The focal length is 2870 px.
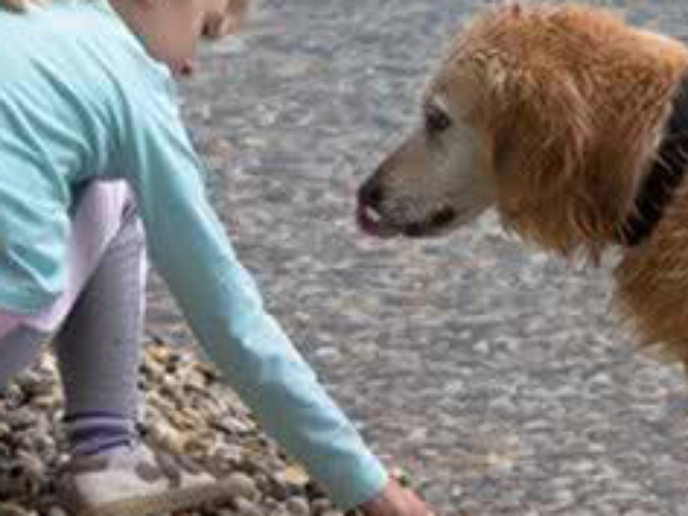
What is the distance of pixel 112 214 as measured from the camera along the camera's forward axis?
594 centimetres

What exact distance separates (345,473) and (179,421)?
1.32 metres

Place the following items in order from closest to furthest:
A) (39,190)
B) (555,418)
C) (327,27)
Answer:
(39,190), (555,418), (327,27)

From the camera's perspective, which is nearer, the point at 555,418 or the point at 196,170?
the point at 196,170

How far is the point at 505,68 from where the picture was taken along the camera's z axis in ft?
20.4

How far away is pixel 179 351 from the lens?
8.16 metres

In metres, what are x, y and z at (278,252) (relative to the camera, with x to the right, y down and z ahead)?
(-0.21, -0.02, 9.20)

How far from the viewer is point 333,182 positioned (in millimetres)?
9697

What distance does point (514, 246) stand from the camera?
9108mm

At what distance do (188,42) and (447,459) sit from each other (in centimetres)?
202

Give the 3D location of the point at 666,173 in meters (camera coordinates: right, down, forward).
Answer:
(0.70, -0.18, 6.19)

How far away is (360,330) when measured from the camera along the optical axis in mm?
8605

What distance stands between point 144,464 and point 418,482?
152 cm

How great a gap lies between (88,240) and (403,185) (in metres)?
0.85

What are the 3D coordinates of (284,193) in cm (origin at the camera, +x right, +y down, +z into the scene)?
(-20, -22, 966)

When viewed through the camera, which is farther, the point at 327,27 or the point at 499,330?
the point at 327,27

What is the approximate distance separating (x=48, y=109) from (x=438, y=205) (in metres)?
1.11

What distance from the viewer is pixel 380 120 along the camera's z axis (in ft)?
33.5

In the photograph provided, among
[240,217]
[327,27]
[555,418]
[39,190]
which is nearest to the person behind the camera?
[39,190]

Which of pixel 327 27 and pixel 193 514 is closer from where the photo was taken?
pixel 193 514

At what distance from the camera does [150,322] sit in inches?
340

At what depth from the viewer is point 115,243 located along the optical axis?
6.03m

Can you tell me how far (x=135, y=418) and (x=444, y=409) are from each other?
1.88 m
